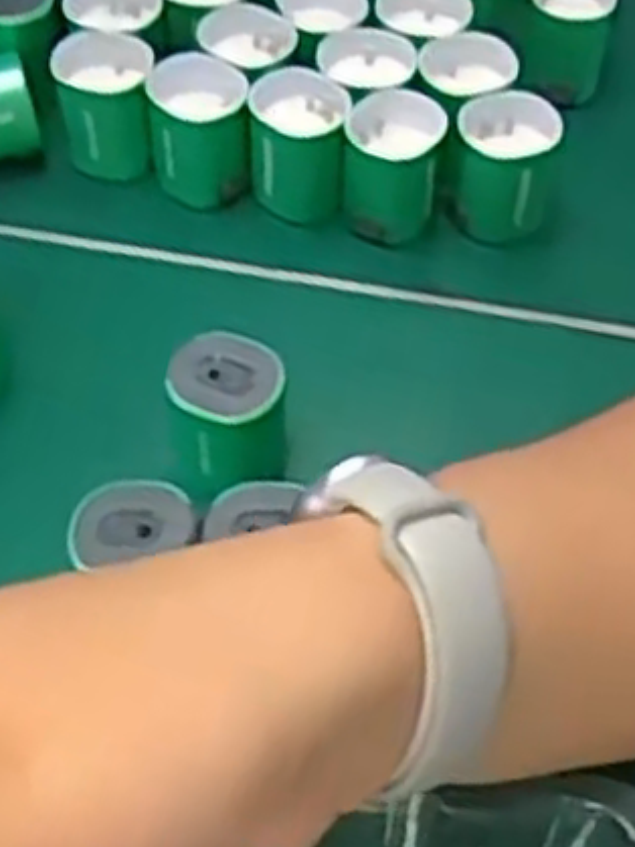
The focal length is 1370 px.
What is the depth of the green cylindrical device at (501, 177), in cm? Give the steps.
Endpoints: (507, 89), (507, 246)
Physical size ≈ 4.8 cm
Apparent size = 246 - 89 = 157 px
Depth = focal length · physical size / apparent size = 1370 · 4.8 / 157 = 41.9 cm
